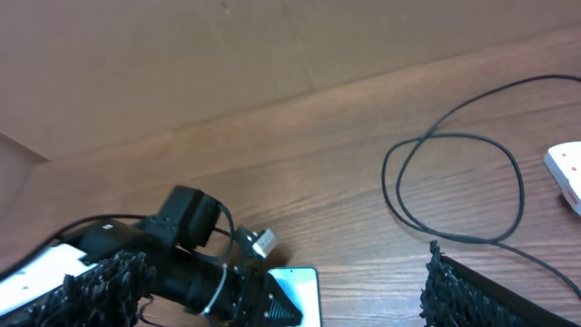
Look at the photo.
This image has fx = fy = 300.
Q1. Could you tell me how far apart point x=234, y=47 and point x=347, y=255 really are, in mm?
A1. About 430 mm.

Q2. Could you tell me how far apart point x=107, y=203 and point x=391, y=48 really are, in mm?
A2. About 715 mm.

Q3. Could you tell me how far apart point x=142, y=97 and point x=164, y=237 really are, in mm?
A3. About 462 mm.

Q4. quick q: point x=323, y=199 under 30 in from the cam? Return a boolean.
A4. True

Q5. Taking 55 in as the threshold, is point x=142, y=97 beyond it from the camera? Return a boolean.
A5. False

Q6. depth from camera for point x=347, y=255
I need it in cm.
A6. About 44.3 cm.

